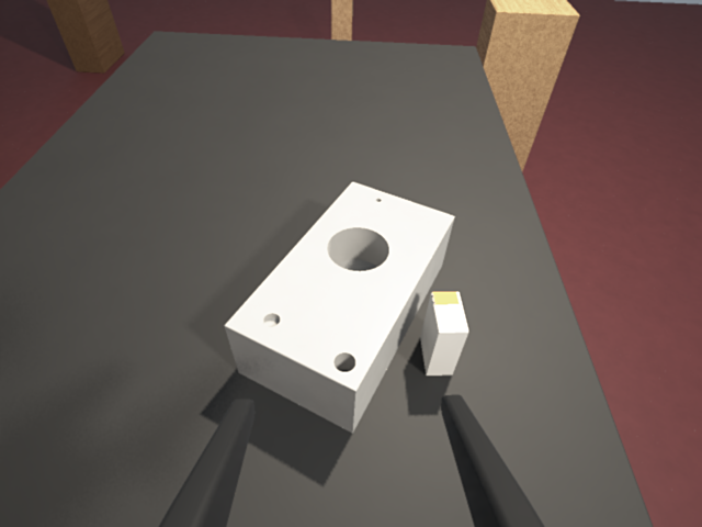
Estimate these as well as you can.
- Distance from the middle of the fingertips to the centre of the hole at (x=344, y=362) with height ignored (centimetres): 7.2
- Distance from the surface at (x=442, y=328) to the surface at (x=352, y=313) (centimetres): 6.1
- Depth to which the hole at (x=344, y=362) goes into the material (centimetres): 2.0
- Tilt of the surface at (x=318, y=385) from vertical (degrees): 0
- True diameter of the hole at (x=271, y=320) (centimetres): 1.1
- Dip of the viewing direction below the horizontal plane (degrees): 47
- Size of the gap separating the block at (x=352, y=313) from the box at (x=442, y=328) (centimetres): 1.1
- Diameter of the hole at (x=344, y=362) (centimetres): 1.4
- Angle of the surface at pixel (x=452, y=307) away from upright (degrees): 90
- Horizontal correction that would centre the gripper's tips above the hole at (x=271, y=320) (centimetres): 11.4
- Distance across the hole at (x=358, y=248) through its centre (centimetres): 4.8
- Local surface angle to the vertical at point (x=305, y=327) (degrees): 90
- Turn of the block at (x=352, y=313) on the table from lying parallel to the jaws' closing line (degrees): 61
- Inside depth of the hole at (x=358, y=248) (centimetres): 3.7
